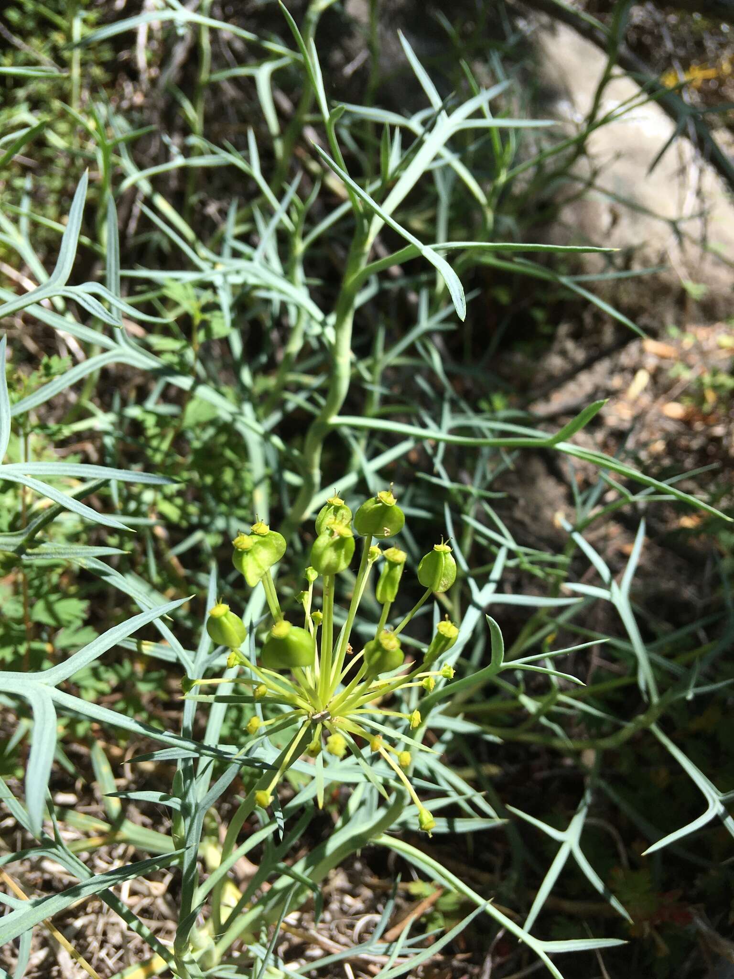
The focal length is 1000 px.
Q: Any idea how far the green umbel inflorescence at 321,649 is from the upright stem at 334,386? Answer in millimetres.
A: It comes to 87 millimetres.
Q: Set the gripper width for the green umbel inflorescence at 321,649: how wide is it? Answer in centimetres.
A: The green umbel inflorescence at 321,649: about 6 centimetres.
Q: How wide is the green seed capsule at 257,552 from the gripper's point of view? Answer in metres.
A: That'd be about 0.01 metres.
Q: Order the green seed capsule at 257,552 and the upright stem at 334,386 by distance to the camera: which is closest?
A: That would be the green seed capsule.
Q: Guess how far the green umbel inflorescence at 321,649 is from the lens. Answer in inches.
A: The depth is 8 inches.
